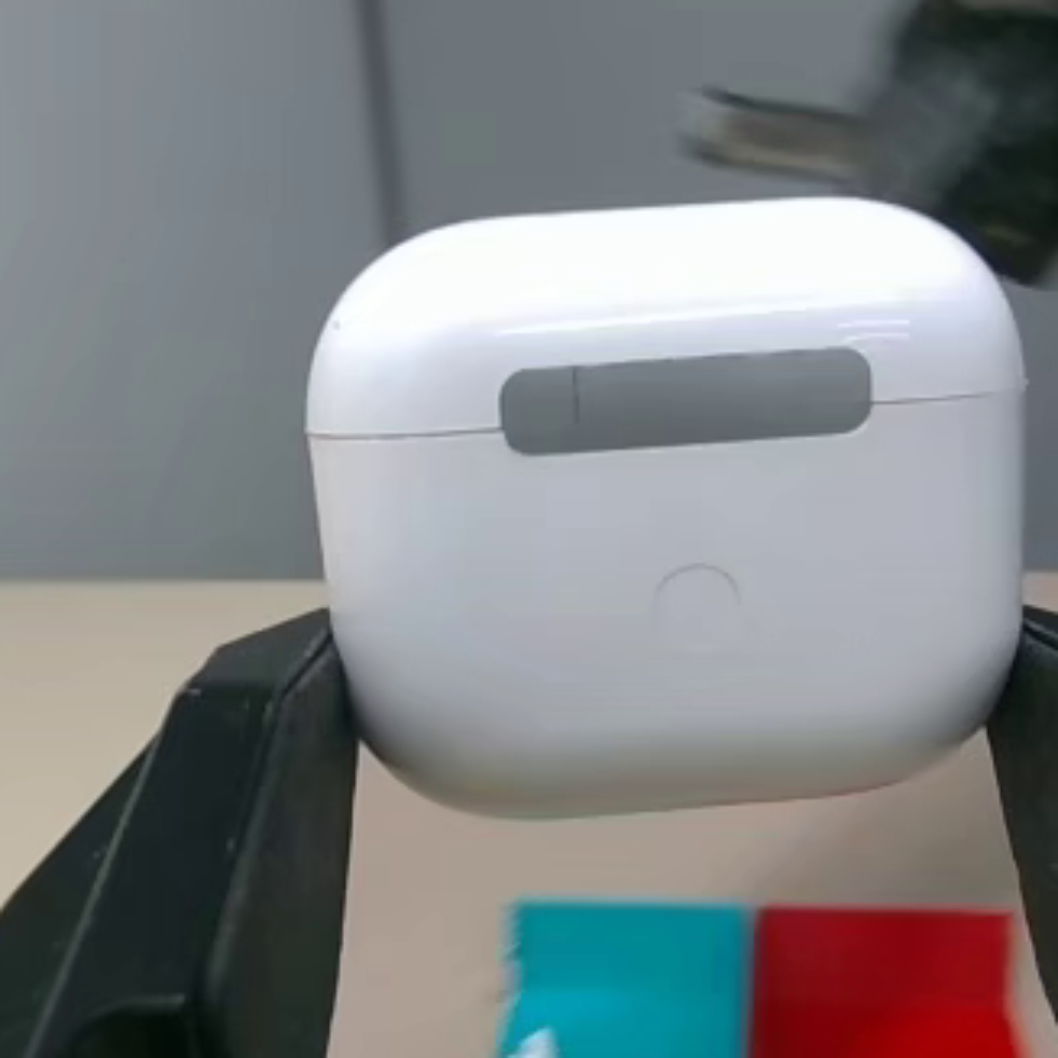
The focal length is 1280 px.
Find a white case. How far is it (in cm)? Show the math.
Position in the image: (671, 467)
Endpoints: (321, 530), (1022, 485)
Apparent span = sqrt((1022 - 321)^2 + (530 - 485)^2) = 702 px
Actual span: about 4.9 cm
Distance = focal length * actual span / apparent span = 1280 * 4.9 / 702 = 8.9 cm
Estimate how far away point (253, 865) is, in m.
0.067
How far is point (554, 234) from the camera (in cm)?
8.9
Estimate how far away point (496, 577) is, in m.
0.088
